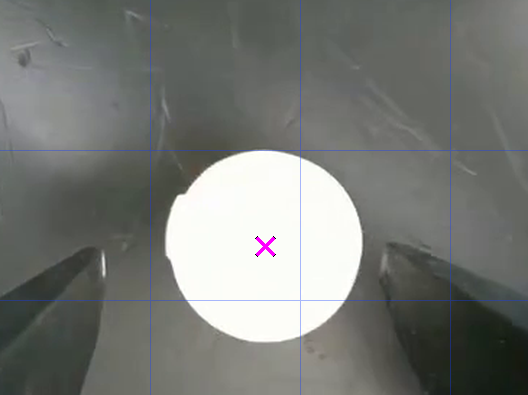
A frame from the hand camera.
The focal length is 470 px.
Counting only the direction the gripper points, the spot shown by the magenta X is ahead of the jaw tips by 0.6 centimetres.
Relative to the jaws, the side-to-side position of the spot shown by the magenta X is 0.3 centimetres to the right.
